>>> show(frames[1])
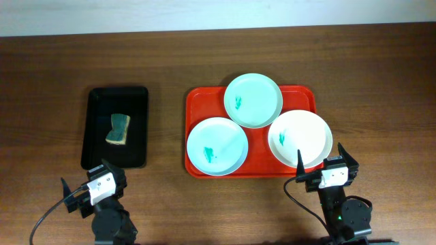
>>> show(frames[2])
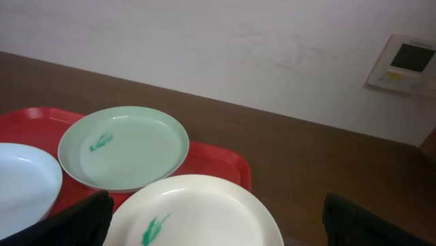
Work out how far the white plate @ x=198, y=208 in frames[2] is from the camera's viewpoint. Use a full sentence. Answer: The white plate @ x=198, y=208 in frames[2] has a depth from the camera of 28.4 centimetres.
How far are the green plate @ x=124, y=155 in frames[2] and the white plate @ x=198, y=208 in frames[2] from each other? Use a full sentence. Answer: The distance from the green plate @ x=124, y=155 in frames[2] to the white plate @ x=198, y=208 in frames[2] is 15.1 centimetres.
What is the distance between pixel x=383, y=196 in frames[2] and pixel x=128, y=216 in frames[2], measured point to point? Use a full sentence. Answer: The straight-line distance between pixel x=383, y=196 in frames[2] and pixel x=128, y=216 in frames[2] is 44.0 centimetres.
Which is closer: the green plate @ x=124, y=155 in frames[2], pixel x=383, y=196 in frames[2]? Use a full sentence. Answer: Of pixel x=383, y=196 in frames[2] and the green plate @ x=124, y=155 in frames[2], the one nearer the lens is the green plate @ x=124, y=155 in frames[2].
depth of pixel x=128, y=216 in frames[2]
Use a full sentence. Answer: In camera coordinates, pixel x=128, y=216 in frames[2] has a depth of 24.8 centimetres.
